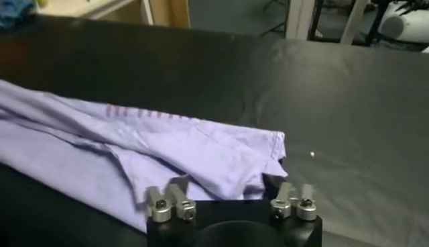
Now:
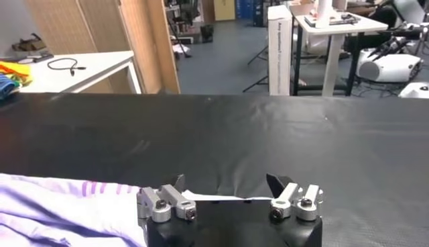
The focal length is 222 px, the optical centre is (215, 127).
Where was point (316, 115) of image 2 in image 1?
[335, 61]
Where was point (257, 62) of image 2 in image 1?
[274, 6]
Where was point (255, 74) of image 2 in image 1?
[271, 20]
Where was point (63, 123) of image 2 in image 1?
[90, 48]
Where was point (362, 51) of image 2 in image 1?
[391, 3]
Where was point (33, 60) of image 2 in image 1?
out of view
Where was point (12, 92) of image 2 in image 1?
[30, 14]
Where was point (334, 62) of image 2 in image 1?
[358, 13]
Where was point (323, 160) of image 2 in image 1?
[336, 100]
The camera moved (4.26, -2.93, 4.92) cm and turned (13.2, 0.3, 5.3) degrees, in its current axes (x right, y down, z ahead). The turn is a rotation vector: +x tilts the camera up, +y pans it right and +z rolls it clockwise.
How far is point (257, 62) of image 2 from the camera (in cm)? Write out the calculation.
Match in image 1: (274, 6)
Lens distortion: small
Without the rotation = (274, 6) rotated by (-13.2, -0.3, -5.3) degrees = (259, 62)
Shift in x = 259 - 257 = 2 px, too small to triangulate
Estimated depth ≈ 335.7 cm
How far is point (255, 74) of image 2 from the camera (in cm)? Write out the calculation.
Match in image 1: (271, 20)
Lens distortion: small
Without the rotation = (271, 20) rotated by (-13.2, -0.3, -5.3) degrees = (258, 74)
Shift in x = 258 - 255 = 3 px, too small to triangulate
Estimated depth ≈ 292.6 cm
